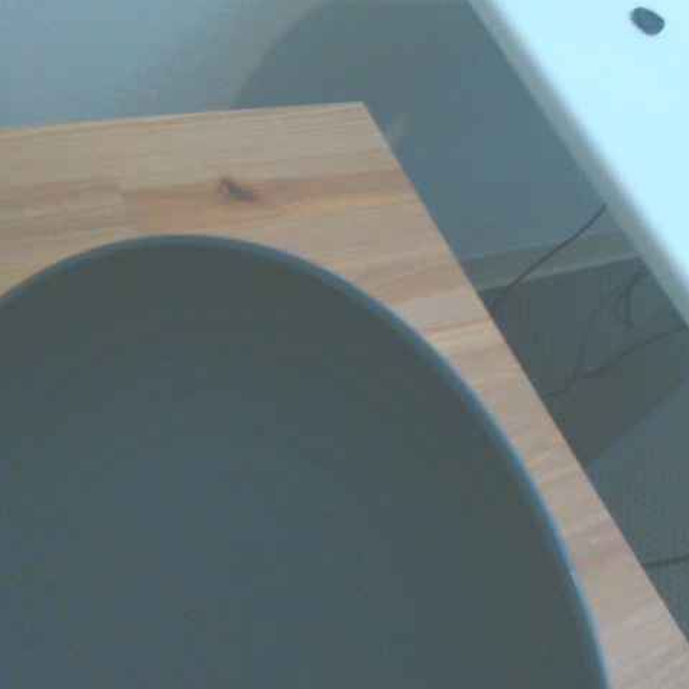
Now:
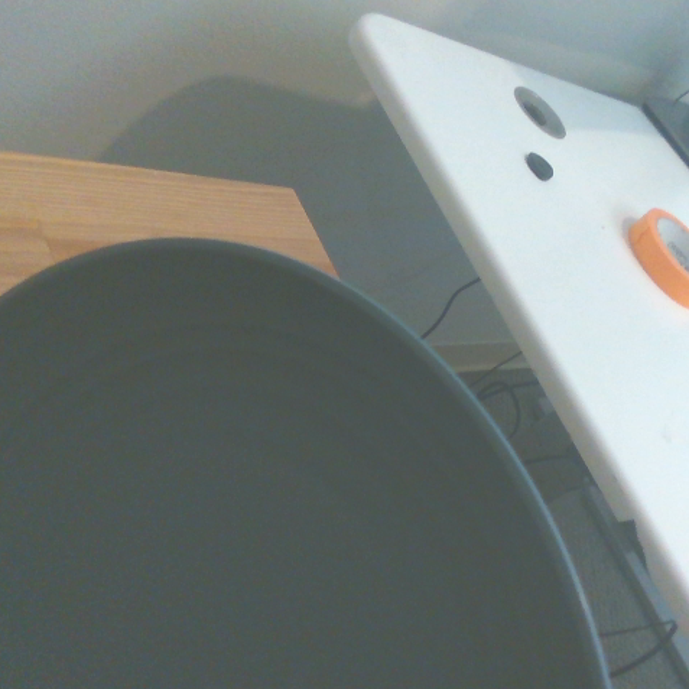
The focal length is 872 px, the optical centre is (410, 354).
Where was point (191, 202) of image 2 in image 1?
[256, 134]
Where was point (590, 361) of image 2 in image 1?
out of view
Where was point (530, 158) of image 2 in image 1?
[636, 14]
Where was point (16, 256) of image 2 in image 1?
[96, 211]
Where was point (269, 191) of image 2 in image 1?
[336, 108]
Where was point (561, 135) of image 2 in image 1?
out of view
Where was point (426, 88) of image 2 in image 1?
out of view
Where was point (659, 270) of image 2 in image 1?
out of view
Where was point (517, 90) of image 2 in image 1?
out of view
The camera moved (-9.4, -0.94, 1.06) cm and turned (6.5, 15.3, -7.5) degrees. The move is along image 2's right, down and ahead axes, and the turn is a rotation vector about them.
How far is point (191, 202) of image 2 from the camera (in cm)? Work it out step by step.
Match in image 1: (256, 134)
Lens distortion: small
Corrected for the turn = (256, 134) rotated by (-6.5, -15.3, 7.5) degrees = (32, 188)
Shift in x = 32 − 191 = -159 px
Pixels from centre = 32 − 410 = -378 px
Depth = (focal length × move right − pixels from centre × move ahead) ÷ shift = (872 × (-9.4) − (-378) × 1.06) ÷ (-159) = (-8196.8 − (-400.68)) ÷ (-159) = -7796.12 ÷ (-159) = 49.0 cm
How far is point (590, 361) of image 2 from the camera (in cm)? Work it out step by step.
Match in image 1: out of view, so can't triangulate
Estimated depth ≈ 64.1 cm
